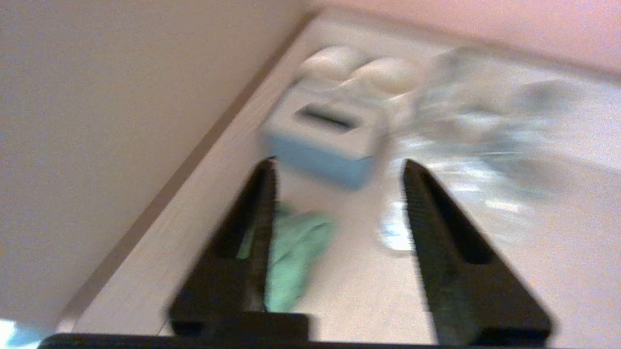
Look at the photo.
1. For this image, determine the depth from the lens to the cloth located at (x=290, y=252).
roughly 38 cm
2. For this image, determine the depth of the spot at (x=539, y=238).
roughly 45 cm
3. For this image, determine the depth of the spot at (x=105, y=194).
roughly 26 cm
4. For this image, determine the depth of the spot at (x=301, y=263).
roughly 37 cm
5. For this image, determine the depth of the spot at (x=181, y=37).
roughly 28 cm
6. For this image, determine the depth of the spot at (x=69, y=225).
roughly 24 cm
